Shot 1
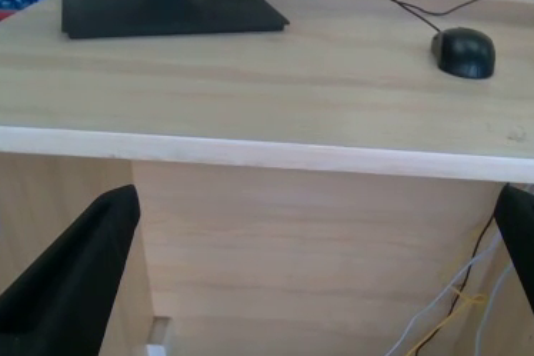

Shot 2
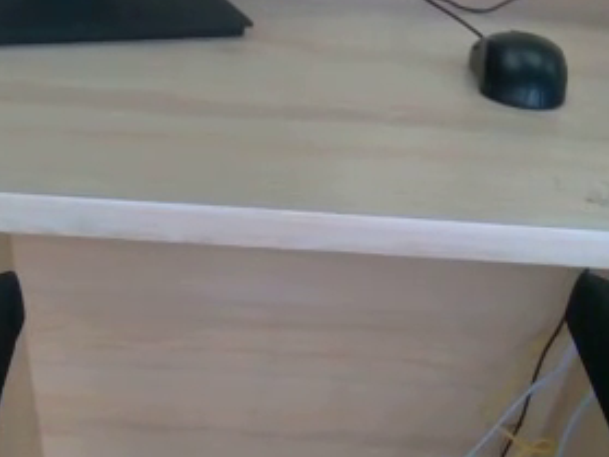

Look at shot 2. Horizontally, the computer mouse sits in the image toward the right.
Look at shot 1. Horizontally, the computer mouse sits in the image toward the right.
